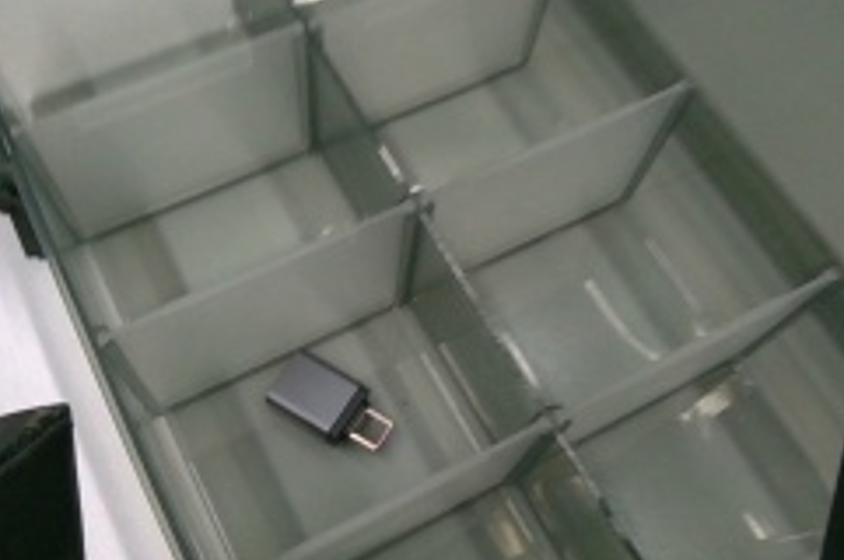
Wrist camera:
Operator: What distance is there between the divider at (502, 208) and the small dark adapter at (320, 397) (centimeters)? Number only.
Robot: 6
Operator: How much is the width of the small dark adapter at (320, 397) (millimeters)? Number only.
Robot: 13
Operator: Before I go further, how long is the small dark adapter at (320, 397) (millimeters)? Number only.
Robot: 28
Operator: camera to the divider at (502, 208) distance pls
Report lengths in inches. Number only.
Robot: 6
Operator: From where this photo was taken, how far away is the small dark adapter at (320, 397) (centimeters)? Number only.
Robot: 17
